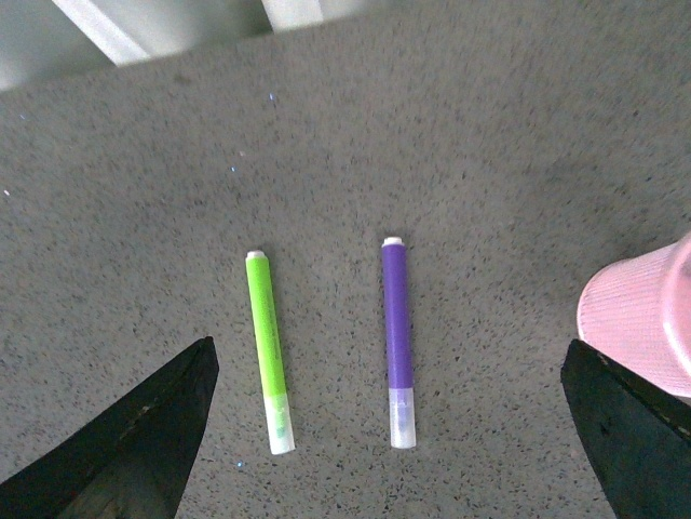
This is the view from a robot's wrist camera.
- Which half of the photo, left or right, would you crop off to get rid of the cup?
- right
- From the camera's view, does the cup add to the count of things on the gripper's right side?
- yes
